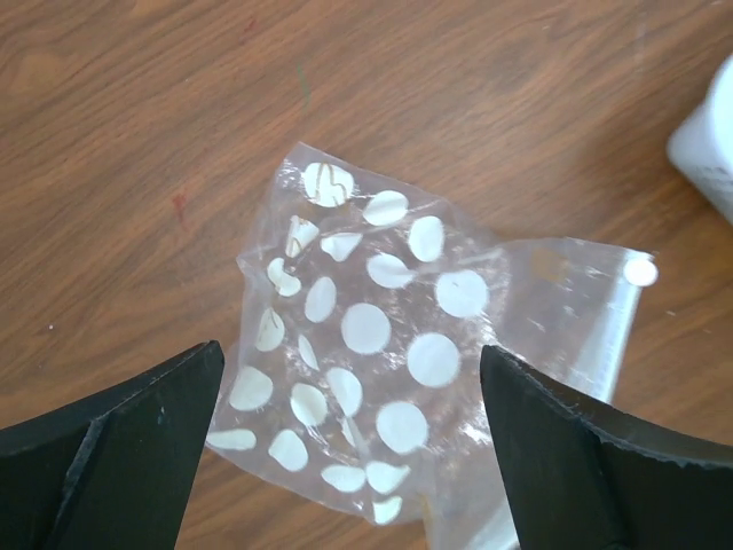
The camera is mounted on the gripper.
Of the two, the surface at (75,232) and the surface at (246,397), the one nearest the camera is the surface at (246,397).
The distance separating the surface at (113,383) and the surface at (459,104) is roughly 33.0 centimeters.
The photo places the surface at (459,104) at a depth of 31.5 centimeters.
The surface at (75,232) and the surface at (619,198) sit about 39.9 centimeters from each other.
Measured from the camera, the surface at (76,186) is 32.4 centimeters away.
The distance between the lens and the surface at (78,295) is 33.2 centimeters.
In camera coordinates, the surface at (113,383) has a depth of 33.8 centimeters.
